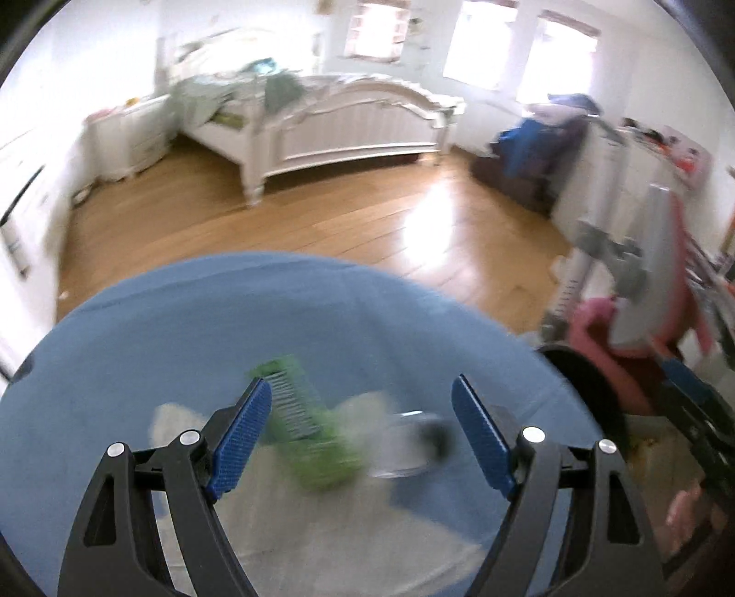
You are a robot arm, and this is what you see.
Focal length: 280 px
Prompt: What's the distance to the green wrapper at pixel column 308, row 441 from the camera position? In m, please. Just the number.
Response: 0.13

Prompt: Please report the distance between the lens and the round bench at pixel column 184, row 331. In m, please. Just the number.
Response: 0.18

Prompt: What's the camera's distance to the point at column 278, row 329? In m, please. Just the number.
Response: 0.20

Prompt: The point at column 479, row 273 or the point at column 197, row 125: which one is nearer the camera?
Response: point at column 479, row 273

Prompt: Range to the point at column 318, row 233? In m, please. Just the number.
Response: 1.30

Prompt: Find the depth of the point at column 413, row 511. In m, please. Just the number.
Response: 0.13

Prompt: Is the point at column 516, row 180 farther from the camera than the point at column 193, row 170? (Y/N)
Response: Y

Prompt: If you stretched a string from the round bench at pixel column 184, row 331 straight to the point at column 516, row 180, how long would it be? In m, please. Just the number.
Response: 2.73

